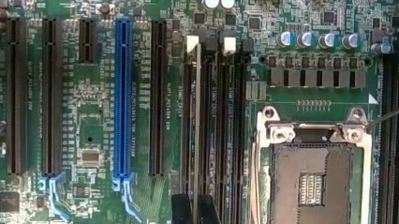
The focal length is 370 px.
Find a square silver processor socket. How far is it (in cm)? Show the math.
Location: (316, 183)
Edges: (272, 189), (348, 191)
Size in the image = √((348 - 272)² + (191 - 189)²) = 76 px
Real size ≈ 4.8 cm
Distance = focal length · real size / size in the image = 370 · 4.8 / 76 = 23.4 cm
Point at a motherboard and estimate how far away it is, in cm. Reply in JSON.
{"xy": [91, 136], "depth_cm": 21.8}
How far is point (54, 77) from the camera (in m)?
0.208
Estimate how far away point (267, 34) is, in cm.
22.1
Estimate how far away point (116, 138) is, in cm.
20.8
